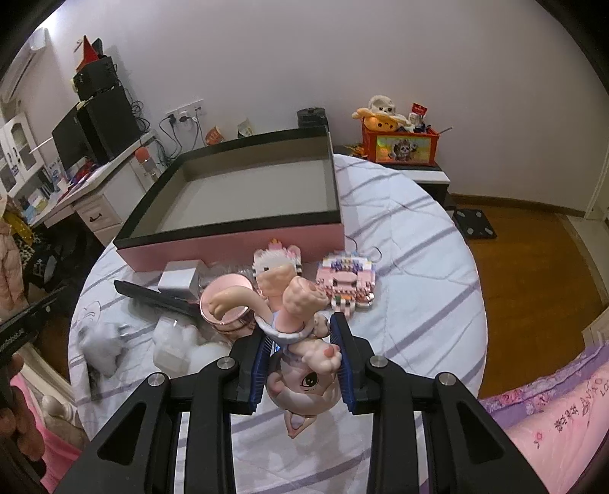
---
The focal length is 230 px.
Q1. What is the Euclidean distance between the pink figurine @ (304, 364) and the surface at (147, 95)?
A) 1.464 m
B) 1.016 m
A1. A

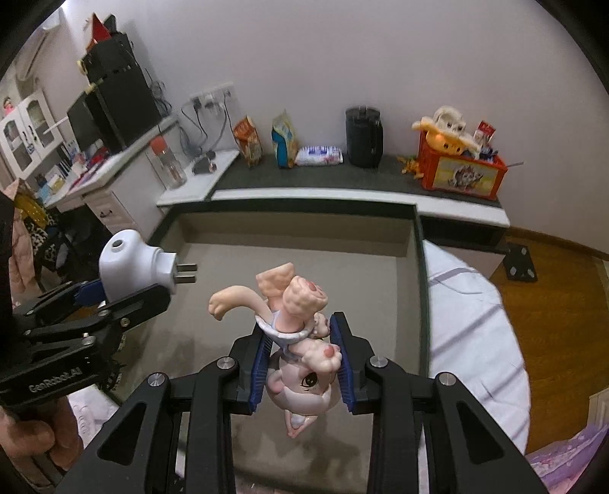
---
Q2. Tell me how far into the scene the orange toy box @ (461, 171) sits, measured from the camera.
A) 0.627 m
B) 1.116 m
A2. A

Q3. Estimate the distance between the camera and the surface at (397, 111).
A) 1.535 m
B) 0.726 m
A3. B

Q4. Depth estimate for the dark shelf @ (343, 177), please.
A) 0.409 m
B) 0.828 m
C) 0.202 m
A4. B

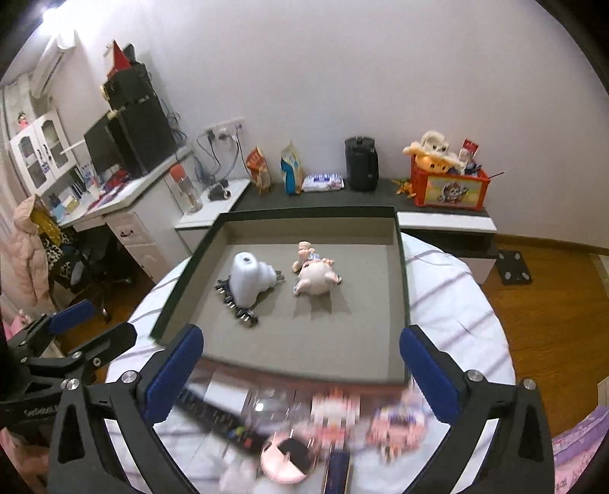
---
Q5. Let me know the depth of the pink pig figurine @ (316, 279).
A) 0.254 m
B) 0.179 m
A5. A

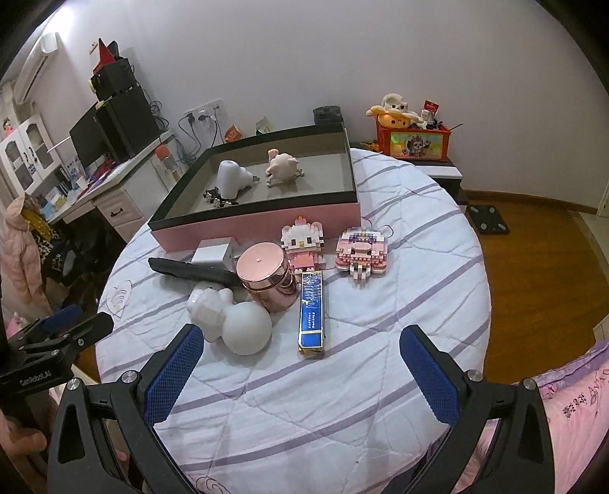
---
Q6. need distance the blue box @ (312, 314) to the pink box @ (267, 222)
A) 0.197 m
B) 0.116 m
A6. B

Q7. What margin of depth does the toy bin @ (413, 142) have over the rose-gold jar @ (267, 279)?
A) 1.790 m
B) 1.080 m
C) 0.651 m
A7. C

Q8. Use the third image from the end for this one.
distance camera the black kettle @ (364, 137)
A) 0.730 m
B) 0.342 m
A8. A

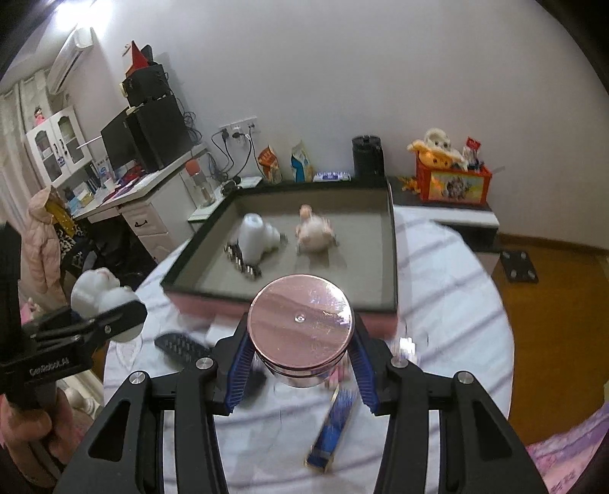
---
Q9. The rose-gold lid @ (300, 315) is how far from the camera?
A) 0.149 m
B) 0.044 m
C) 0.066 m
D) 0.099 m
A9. D

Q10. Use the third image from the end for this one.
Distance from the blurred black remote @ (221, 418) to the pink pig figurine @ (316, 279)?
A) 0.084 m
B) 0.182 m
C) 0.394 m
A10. B

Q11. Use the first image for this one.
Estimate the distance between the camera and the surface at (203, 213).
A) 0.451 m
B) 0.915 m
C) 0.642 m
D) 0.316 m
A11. D

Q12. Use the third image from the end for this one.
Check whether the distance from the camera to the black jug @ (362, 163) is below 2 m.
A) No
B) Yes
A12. B

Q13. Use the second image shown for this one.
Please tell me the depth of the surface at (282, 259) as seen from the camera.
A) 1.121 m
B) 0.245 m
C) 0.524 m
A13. B

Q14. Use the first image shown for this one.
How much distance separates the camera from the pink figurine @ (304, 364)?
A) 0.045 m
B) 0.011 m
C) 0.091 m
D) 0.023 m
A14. C

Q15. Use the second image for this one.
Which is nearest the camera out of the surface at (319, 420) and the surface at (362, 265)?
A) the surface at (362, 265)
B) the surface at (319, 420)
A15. B

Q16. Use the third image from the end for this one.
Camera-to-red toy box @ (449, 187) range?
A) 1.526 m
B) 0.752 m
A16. B

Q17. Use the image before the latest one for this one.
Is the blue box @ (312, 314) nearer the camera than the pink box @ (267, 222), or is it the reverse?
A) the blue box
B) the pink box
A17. A

